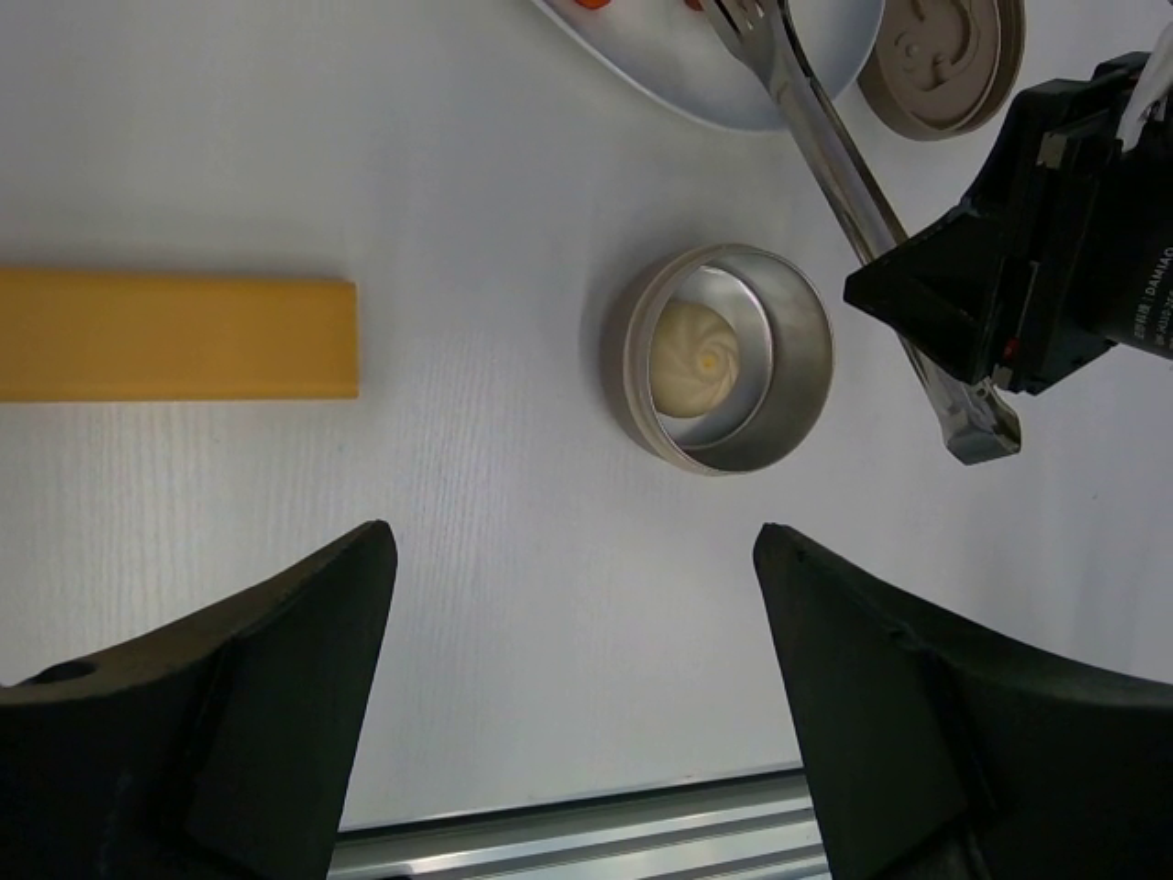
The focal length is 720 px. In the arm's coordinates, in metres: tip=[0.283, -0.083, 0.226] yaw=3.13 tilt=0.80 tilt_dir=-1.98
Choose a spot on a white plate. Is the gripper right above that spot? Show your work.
White plate: at (657, 44)
Going straight down, the gripper lands at: (416, 426)
Gap right in the image ≈ 0.117 m
Gap up in the image ≈ 0.187 m
Image right, in the arm's axes = (cos(yaw), sin(yaw)) = (cos(3.13), sin(3.13)) = (-1.000, 0.012)
Image up, in the arm's axes = (-sin(yaw), cos(yaw)) = (-0.012, -1.000)
Move = gap right × image right + gap up × image up = 0.117 × (-1.000, 0.012) + 0.187 × (-0.012, -1.000) = (-0.119, -0.186) m
Goal = tip + move = (0.283, -0.083) + (-0.119, -0.186) = (0.164, -0.269) m
Length of the move = √((-0.119)² + (-0.186)²) = 0.221 m
Lined up (within 0.02 m)? 0.221 ≥ 0.02, so no
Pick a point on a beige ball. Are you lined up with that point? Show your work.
Beige ball: at (693, 340)
Going straight down, the gripper lands at: (416, 426)
Gap right in the image ≈ 0.128 m
Gap up in the image ≈ 0.043 m
Image right, in the arm's axes = (cos(yaw), sin(yaw)) = (cos(3.13), sin(3.13)) = (-1.000, 0.012)
Image up, in the arm's axes = (-sin(yaw), cos(yaw)) = (-0.012, -1.000)
Move = gap right × image right + gap up × image up = 0.128 × (-1.000, 0.012) + 0.043 × (-0.012, -1.000) = (-0.129, -0.041) m
Goal = tip + move = (0.283, -0.083) + (-0.129, -0.041) = (0.154, -0.124) m
Length of the move = √((-0.129)² + (-0.041)²) = 0.135 m
Lined up (within 0.02 m)? 0.135 ≥ 0.02, so no
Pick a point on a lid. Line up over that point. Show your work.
Lid: at (939, 74)
Going straight down, the gripper lands at: (416, 426)
Gap right in the image ≈ 0.308 m
Gap up in the image ≈ 0.204 m
Image right, in the arm's axes = (cos(yaw), sin(yaw)) = (cos(3.13), sin(3.13)) = (-1.000, 0.012)
Image up, in the arm's axes = (-sin(yaw), cos(yaw)) = (-0.012, -1.000)
Move = gap right × image right + gap up × image up = 0.308 × (-1.000, 0.012) + 0.204 × (-0.012, -1.000) = (-0.310, -0.200) m
Goal = tip + move = (0.283, -0.083) + (-0.310, -0.200) = (-0.027, -0.283) m
Length of the move = √((-0.310)² + (-0.200)²) = 0.369 m
Already lined up (within 0.02 m)? 0.369 ≥ 0.02, so no
